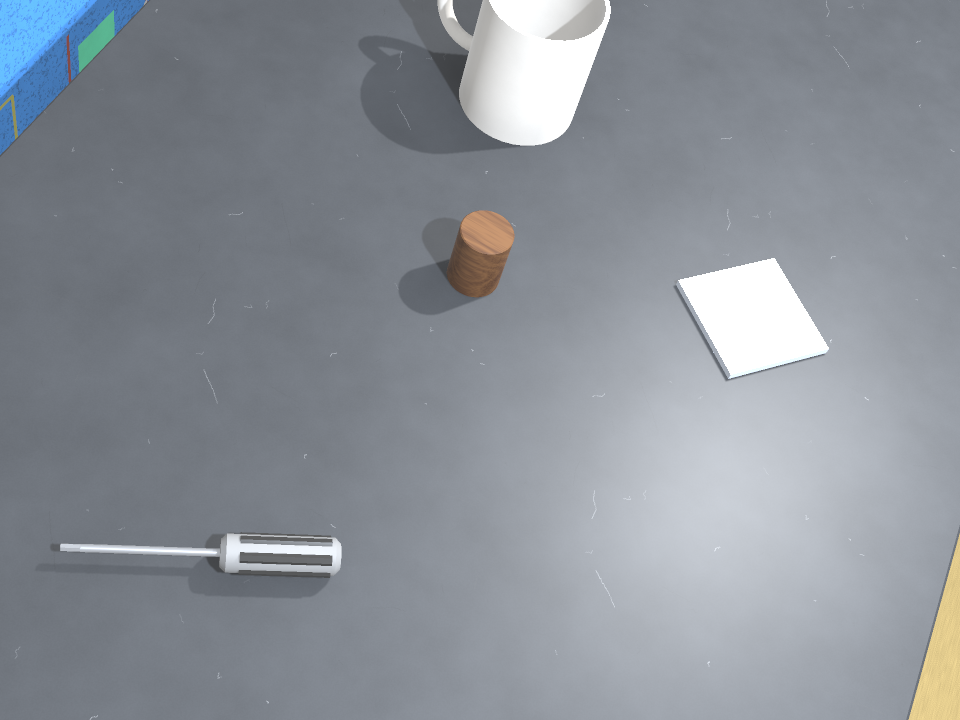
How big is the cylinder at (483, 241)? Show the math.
Physical span ≈ 5.4 cm
Endpoints: (466, 295), (493, 212)
Span in pixels = sqrt((493 - 466)^2 + (295 - 212)^2) = 87 px
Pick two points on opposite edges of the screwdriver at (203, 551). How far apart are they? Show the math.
Physical span ≈ 14.2 cm
Endpoints: (60, 546), (340, 557)
Span in pixels = sqrt((340 - 60)^2 + (557 - 546)^2) = 280 px
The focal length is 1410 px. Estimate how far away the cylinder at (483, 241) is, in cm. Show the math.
Distance = focal length * physical span / span in pixels = 1410 * 5.4 / 87 = 87.5 cm
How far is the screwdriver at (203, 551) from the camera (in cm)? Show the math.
Distance = focal length * physical span / span in pixels = 1410 * 14.2 / 280 = 71.5 cm
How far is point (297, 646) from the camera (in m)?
0.73
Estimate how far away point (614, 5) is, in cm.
104.7
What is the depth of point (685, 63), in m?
1.03
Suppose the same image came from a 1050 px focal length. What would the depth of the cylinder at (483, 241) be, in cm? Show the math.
Distance = focal length * physical span / span in pixels = 1050 * 5.4 / 87 = 65.2 cm
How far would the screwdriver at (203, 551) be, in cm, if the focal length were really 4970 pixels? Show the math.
Distance = focal length * physical span / span in pixels = 4970 * 14.2 / 280 = 252.1 cm
